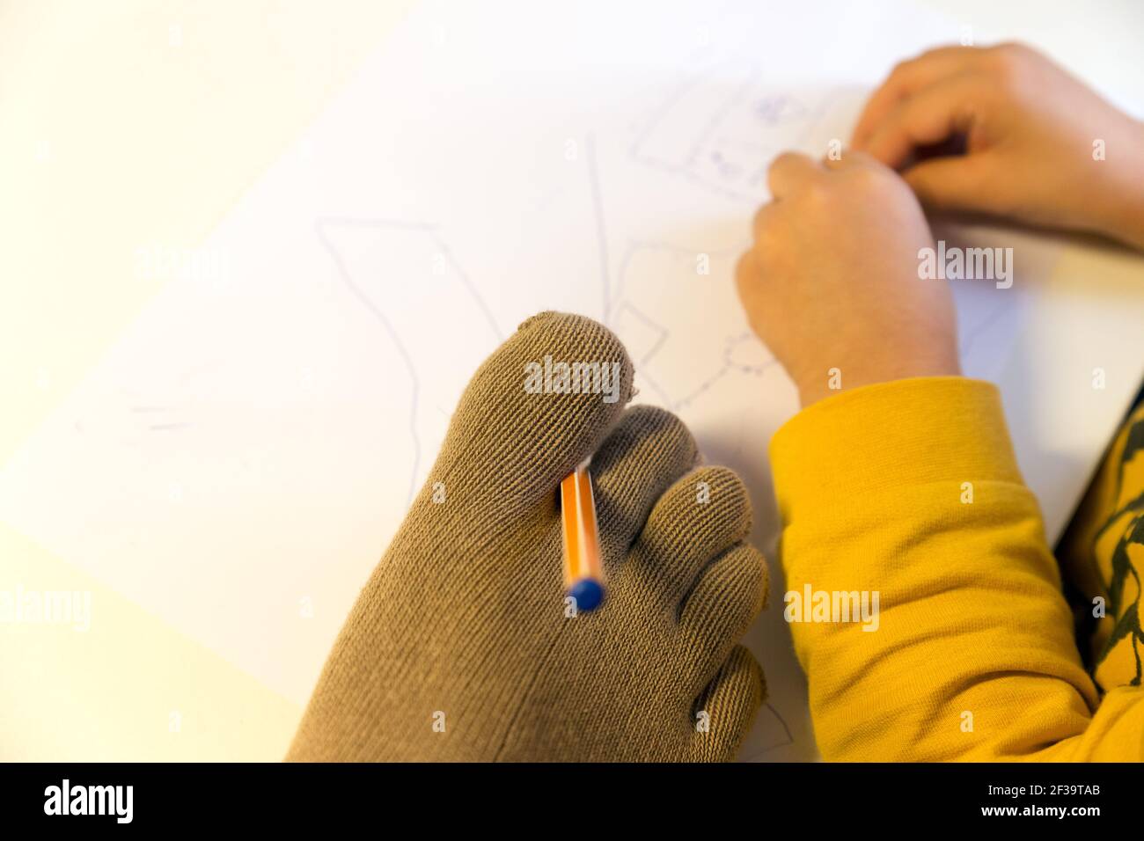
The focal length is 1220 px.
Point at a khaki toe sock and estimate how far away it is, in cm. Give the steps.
Pixel: (510, 611)
Edges: (290, 759), (693, 446)
Size in the image = sqrt((693 - 290)^2 + (759 - 446)^2) = 510 px
Physical size ≈ 13.8 cm
Distance = focal length * physical size / size in the image = 1220 * 13.8 / 510 = 33.0 cm
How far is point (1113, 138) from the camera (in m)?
0.419
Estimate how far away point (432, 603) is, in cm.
31.9
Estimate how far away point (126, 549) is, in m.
0.373
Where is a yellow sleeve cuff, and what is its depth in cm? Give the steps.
Pixel: (891, 441)
Edges: (773, 466), (1003, 420)
Size in the image = sqrt((1003 - 773)^2 + (466 - 420)^2) = 235 px
Physical size ≈ 7.1 cm
Distance = focal length * physical size / size in the image = 1220 * 7.1 / 235 = 36.9 cm
